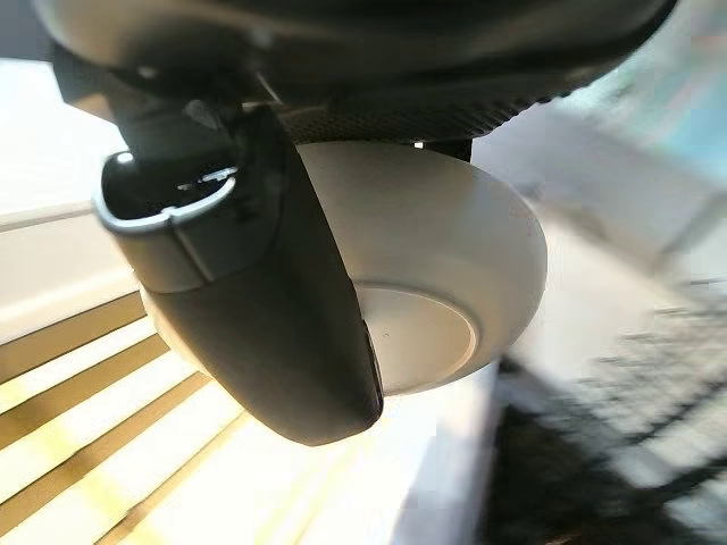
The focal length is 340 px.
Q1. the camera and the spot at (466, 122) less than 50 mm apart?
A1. no

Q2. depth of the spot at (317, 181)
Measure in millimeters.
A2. roughly 93 mm

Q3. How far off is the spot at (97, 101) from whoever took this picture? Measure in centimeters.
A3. roughly 4.9 cm

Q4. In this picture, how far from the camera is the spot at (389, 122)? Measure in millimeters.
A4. roughly 72 mm

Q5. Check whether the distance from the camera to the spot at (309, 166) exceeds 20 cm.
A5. no

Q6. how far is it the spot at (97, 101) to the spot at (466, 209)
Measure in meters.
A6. roughly 0.082 m

